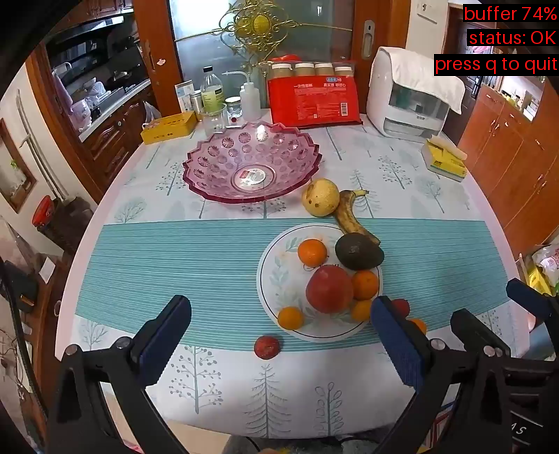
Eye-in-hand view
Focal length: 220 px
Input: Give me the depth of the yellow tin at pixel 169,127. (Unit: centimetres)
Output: 56.1
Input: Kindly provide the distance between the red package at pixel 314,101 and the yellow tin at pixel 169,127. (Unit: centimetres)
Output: 45.4
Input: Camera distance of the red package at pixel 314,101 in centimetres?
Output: 51.5
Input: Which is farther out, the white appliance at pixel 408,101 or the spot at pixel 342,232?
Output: white appliance at pixel 408,101
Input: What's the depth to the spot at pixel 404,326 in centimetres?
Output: 7.6
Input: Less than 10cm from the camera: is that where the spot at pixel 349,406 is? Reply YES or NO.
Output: NO.
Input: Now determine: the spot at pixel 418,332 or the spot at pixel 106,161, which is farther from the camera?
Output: spot at pixel 106,161
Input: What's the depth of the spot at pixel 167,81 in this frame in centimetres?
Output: 55.9
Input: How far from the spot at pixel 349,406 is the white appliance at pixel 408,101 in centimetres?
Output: 73.2
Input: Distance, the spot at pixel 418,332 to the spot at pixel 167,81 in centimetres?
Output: 91.1
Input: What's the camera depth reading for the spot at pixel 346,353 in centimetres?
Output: 26.2
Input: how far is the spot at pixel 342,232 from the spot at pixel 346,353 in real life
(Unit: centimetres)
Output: 20.8
